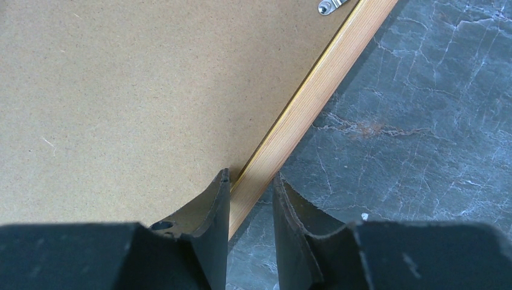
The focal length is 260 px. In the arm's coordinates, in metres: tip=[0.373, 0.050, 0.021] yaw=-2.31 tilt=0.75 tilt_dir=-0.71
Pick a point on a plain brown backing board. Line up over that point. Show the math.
Plain brown backing board: pixel (150, 84)
Where the gripper would land: (252, 174)
Error right in the image ≈ -0.060 m
Error up in the image ≈ 0.052 m
Image right, in the arm's axes = (cos(yaw), sin(yaw)) = (cos(-2.31), sin(-2.31)) = (-0.674, -0.739)
Image up, in the arm's axes = (-sin(yaw), cos(yaw)) = (0.739, -0.674)
Move = error right × image right + error up × image up = -0.060 × (-0.674, -0.739) + 0.052 × (0.739, -0.674) = (0.079, 0.009) m
New position = tip + move = (0.373, 0.050) + (0.079, 0.009) = (0.452, 0.059) m
Length of the move = √(0.079² + 0.009²) = 0.080 m
Lined up before the move (within 0.02 m)? 0.080 ≥ 0.02, so no
